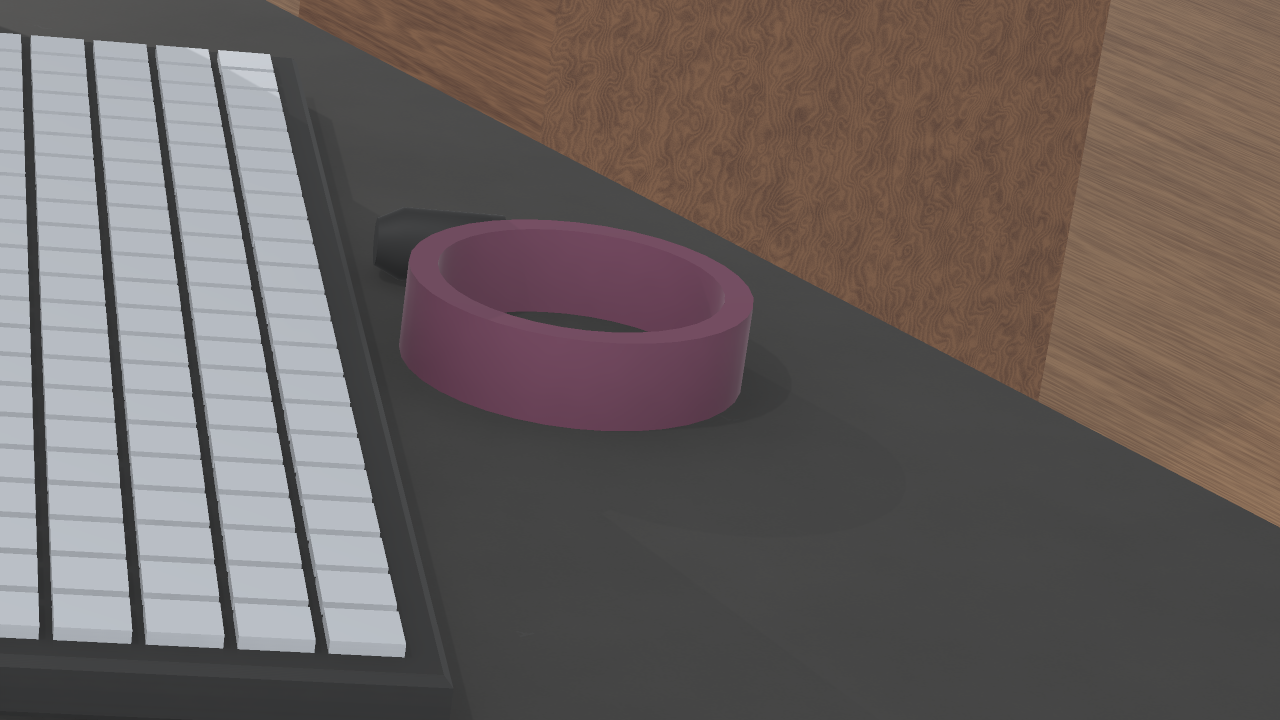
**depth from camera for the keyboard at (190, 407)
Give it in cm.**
90.6cm

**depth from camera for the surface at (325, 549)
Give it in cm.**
84.0cm

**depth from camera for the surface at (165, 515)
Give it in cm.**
84.6cm

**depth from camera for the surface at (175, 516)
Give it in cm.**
84.6cm

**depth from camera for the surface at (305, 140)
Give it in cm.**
111.6cm

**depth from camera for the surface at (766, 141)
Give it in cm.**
241.1cm

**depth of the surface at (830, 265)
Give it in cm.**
248.9cm

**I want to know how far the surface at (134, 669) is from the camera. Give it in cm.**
78.3cm

